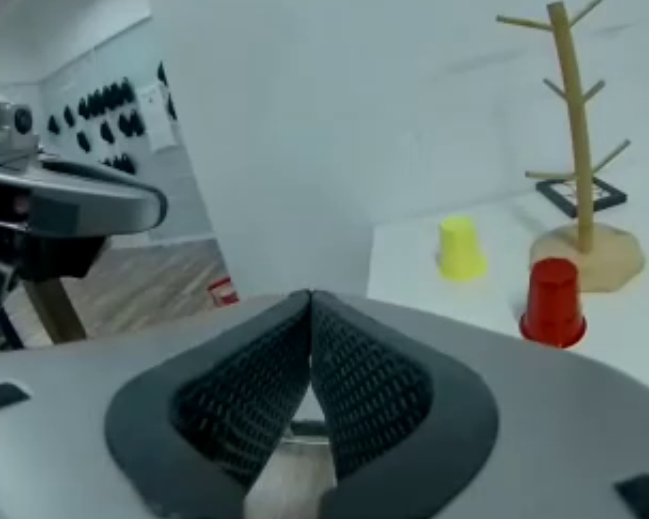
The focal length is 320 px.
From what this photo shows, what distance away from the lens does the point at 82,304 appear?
2.555m

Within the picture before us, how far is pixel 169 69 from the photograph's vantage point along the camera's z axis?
0.625m

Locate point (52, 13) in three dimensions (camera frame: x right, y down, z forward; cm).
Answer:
(-295.0, -228.8, 205.8)

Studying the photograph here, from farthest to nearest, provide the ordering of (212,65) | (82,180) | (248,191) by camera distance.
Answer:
(248,191) > (212,65) > (82,180)

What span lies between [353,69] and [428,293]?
1.446 feet

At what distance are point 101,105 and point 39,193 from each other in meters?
3.768

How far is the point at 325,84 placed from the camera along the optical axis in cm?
58.4

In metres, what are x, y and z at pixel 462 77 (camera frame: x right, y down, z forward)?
(0.278, -0.335, 0.529)

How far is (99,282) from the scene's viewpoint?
291.9cm

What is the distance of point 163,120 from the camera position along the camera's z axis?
2.736 meters

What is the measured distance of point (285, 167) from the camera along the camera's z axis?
69.5 cm

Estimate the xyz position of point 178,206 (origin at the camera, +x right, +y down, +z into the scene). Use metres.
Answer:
(-1.527, -0.489, 3.184)

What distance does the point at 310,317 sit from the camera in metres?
0.115

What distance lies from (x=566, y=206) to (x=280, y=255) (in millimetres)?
625

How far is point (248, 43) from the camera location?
1.851 feet

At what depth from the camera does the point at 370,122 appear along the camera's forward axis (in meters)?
0.609

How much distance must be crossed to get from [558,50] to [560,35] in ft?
0.061

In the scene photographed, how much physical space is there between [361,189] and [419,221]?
0.141m

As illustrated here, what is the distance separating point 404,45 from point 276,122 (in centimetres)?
31.8

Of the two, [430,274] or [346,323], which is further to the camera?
[430,274]

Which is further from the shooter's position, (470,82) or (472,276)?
(470,82)

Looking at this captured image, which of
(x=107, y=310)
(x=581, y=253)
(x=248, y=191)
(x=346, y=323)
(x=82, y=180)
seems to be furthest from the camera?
(x=107, y=310)
